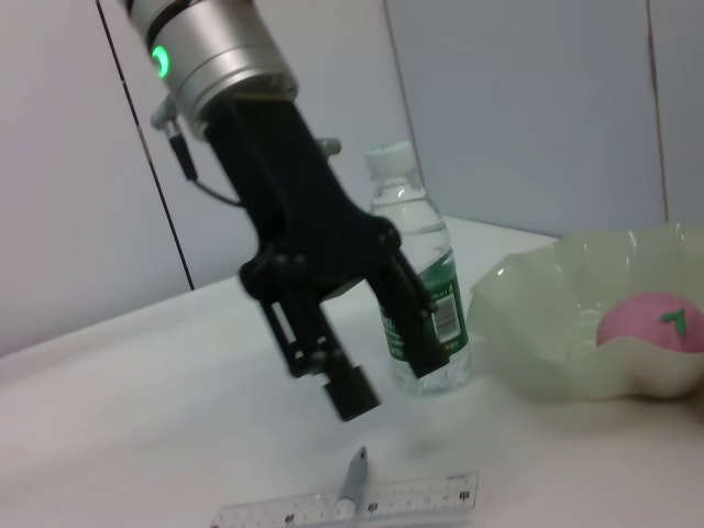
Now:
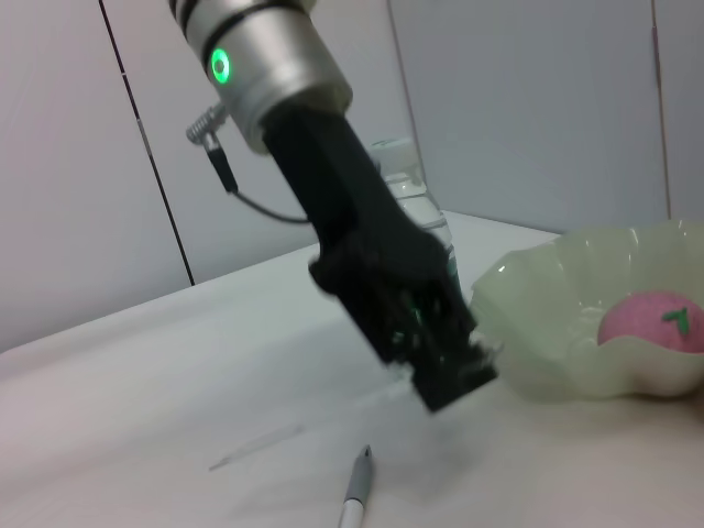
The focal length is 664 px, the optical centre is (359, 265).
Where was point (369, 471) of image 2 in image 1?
[364, 471]
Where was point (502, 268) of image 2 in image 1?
[501, 271]
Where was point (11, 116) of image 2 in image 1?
[11, 122]
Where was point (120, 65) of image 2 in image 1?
[120, 73]
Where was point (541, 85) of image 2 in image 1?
[539, 89]
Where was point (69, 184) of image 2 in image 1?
[69, 190]
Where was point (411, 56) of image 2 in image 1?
[410, 62]
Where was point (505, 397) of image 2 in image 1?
[504, 399]
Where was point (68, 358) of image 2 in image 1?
[67, 363]
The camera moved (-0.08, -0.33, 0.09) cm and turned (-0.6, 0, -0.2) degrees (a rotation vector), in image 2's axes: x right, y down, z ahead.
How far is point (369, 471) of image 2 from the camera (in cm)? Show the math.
Same point in image 1: (364, 471)
Lens distortion: small
Without the rotation = (364, 471) rotated by (0.6, 0, 0.2) degrees = (363, 463)
Parallax in y = 463 - 471 = -8 px, too small to triangulate
Depth by eye ≈ 40.2 cm
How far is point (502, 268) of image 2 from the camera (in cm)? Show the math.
Same point in image 1: (501, 271)
Lens distortion: small
Without the rotation = (501, 271) rotated by (0.6, 0, 0.2) degrees = (501, 265)
Parallax in y = 265 - 268 = -3 px, too small to triangulate
Depth by eye ≈ 52.3 cm
